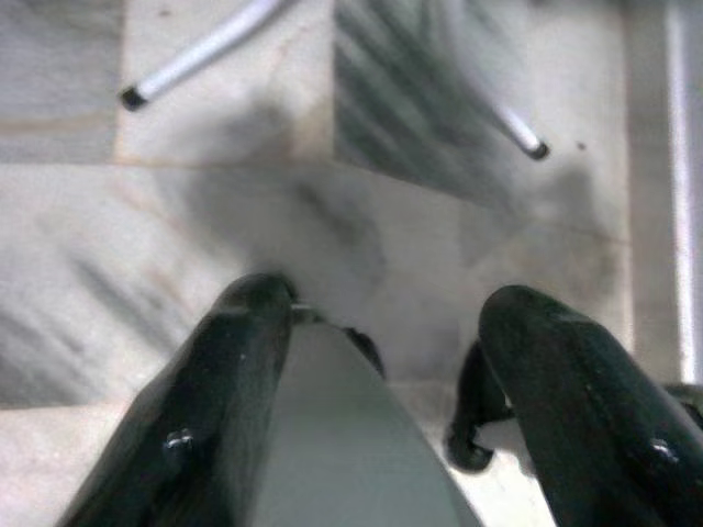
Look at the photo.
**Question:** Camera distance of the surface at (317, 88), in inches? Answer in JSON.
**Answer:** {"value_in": 25.1}

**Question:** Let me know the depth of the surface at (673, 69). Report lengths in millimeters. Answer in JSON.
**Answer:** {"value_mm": 653}

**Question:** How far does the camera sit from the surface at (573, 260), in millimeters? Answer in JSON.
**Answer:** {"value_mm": 705}

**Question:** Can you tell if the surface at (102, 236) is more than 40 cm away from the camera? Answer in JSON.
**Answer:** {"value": true}

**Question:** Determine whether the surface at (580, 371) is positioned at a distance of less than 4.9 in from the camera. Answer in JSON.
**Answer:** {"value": true}

